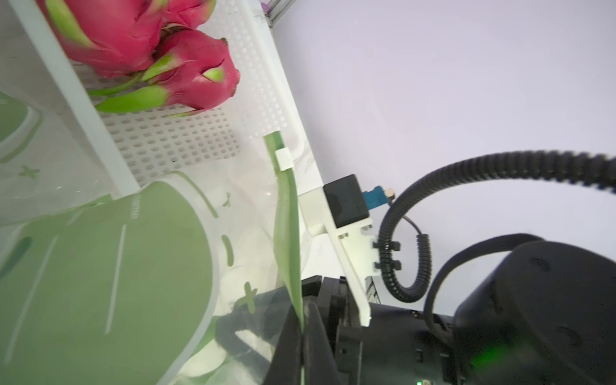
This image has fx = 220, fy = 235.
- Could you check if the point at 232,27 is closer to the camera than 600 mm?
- Yep.
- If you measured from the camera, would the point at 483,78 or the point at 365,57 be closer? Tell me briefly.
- Closer: the point at 483,78
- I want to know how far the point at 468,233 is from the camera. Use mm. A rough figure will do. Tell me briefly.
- Looks like 498 mm.
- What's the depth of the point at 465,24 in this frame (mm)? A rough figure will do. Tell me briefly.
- Depth: 413 mm.
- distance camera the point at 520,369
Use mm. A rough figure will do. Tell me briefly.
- It's 94 mm away.
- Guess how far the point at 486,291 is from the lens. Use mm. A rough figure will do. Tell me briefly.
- I'd say 109 mm.
